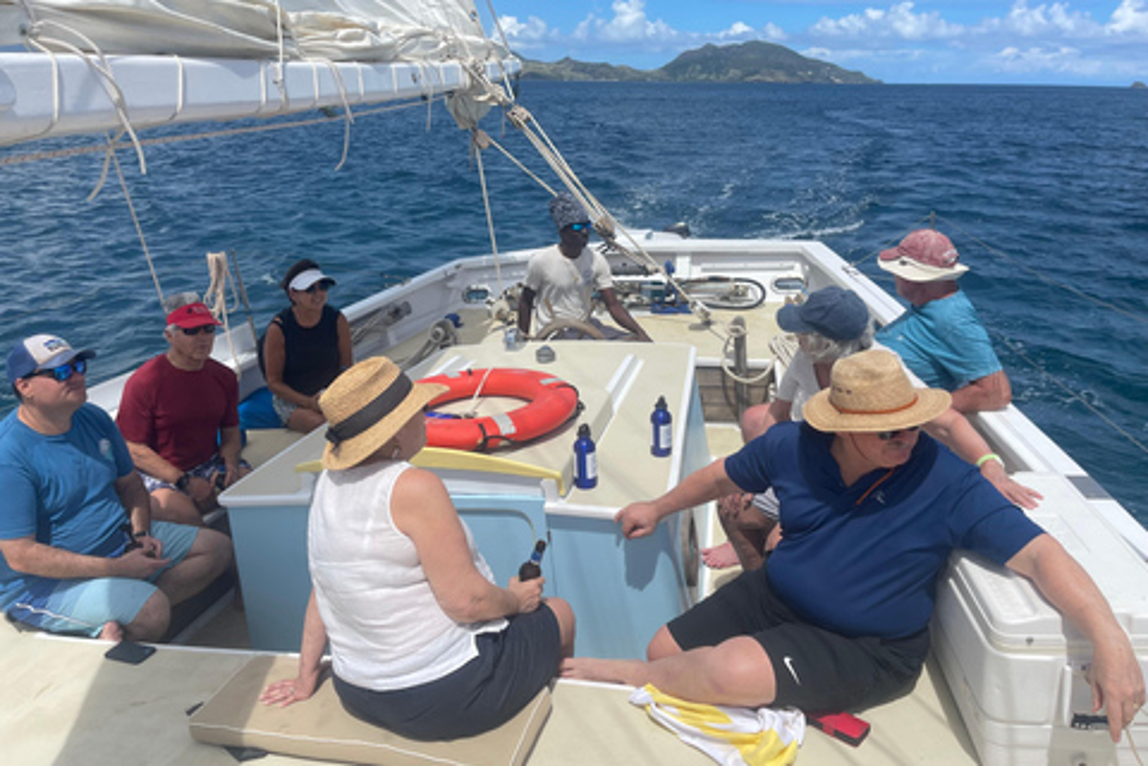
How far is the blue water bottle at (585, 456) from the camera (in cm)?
269.5
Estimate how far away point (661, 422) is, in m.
2.945
